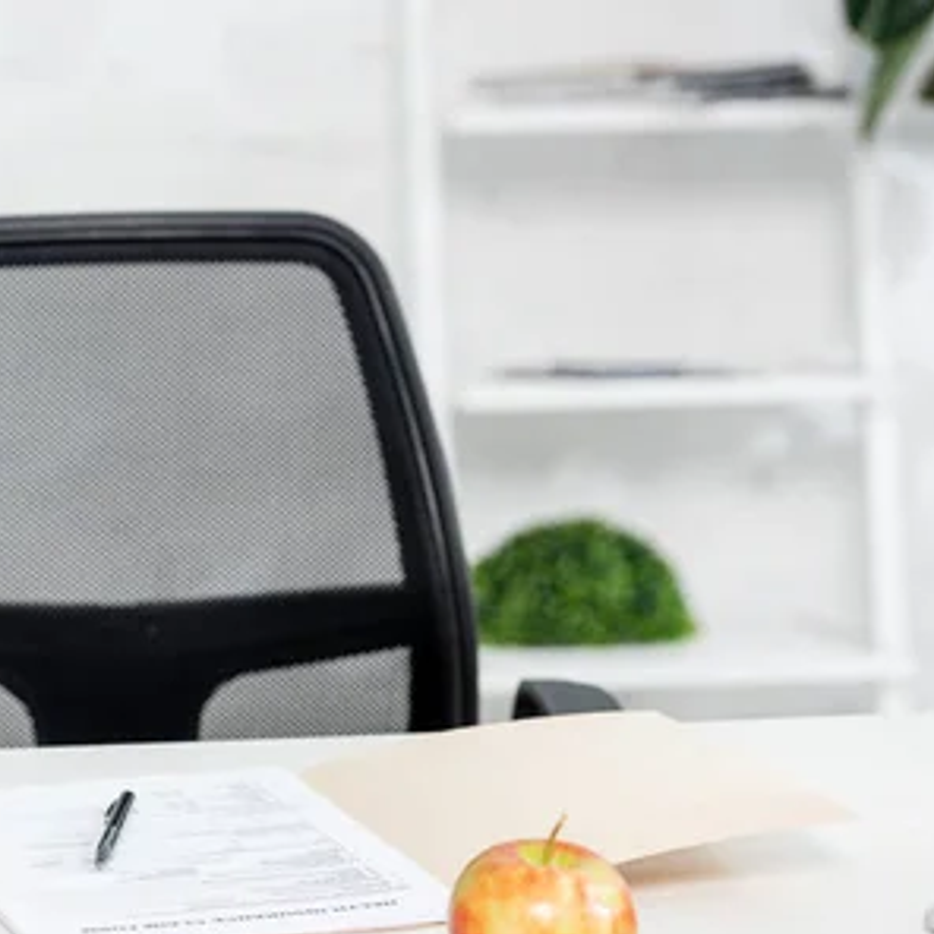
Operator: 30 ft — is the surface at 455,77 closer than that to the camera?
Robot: yes
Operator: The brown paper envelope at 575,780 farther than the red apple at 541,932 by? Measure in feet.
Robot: roughly 0.9 ft
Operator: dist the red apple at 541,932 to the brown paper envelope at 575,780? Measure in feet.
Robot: roughly 1.0 ft
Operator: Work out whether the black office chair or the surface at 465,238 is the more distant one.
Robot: the surface at 465,238
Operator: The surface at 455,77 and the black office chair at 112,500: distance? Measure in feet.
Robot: roughly 4.0 ft
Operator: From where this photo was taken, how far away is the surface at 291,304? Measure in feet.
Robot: roughly 7.5 ft
